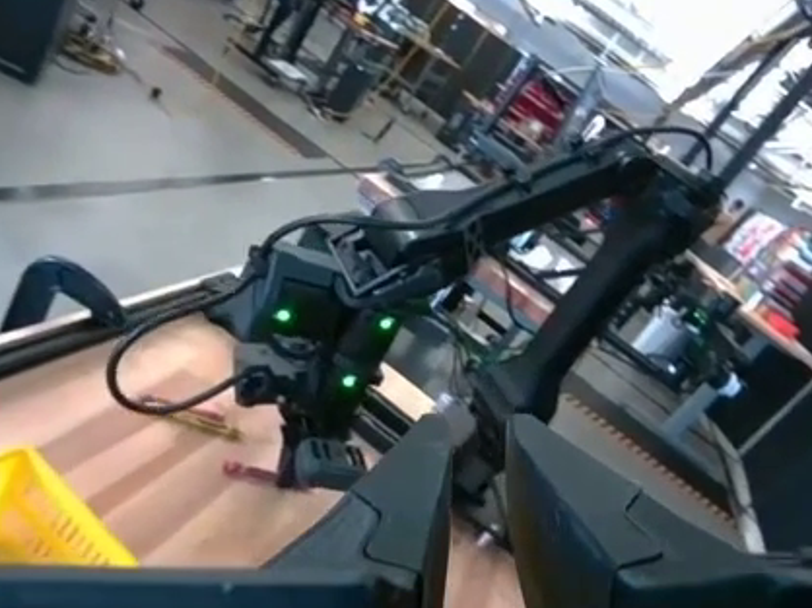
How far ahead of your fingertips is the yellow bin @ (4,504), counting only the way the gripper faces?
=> 23.6 centimeters
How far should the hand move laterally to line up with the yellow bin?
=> Left: 27.6 centimeters
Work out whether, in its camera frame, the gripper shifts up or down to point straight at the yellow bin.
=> Down
